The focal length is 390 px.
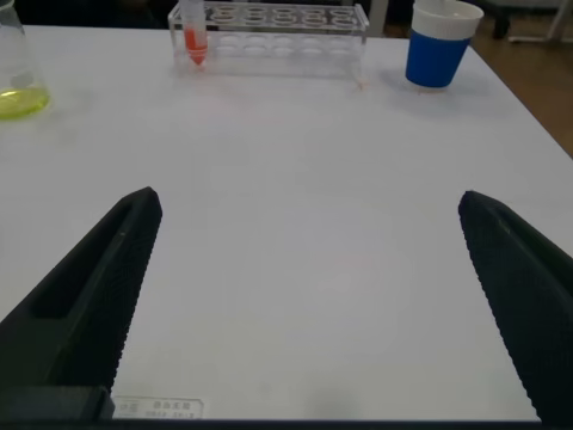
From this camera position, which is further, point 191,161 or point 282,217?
point 191,161

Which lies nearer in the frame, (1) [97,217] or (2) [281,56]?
(1) [97,217]

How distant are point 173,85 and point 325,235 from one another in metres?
0.304

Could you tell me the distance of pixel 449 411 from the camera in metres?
0.218

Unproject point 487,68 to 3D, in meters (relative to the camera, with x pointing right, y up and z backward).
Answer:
(0.286, 0.207, -0.552)

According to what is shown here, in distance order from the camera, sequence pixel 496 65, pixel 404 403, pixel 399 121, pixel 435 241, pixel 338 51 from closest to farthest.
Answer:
1. pixel 404 403
2. pixel 435 241
3. pixel 399 121
4. pixel 338 51
5. pixel 496 65

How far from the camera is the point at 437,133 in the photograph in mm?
428

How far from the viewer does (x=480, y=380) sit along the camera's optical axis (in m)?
0.232

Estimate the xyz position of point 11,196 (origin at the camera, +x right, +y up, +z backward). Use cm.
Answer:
(-23.8, 1.6, -32.9)

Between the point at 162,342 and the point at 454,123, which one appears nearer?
the point at 162,342

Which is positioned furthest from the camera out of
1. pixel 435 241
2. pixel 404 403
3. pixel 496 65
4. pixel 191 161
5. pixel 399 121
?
pixel 496 65

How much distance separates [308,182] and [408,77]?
251mm

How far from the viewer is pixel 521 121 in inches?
17.84

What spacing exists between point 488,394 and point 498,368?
20 millimetres

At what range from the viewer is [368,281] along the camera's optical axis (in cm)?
28.1

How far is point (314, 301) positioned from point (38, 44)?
57.9 cm

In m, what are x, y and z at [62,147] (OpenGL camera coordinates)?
(-0.225, 0.068, -0.384)

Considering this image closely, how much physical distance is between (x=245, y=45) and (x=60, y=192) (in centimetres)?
35.0

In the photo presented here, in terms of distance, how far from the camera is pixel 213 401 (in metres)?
0.216

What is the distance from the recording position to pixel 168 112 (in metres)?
0.438

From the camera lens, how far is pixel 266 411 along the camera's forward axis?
8.41 inches

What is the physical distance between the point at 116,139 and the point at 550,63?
2878 millimetres

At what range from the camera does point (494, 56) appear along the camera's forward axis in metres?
2.489
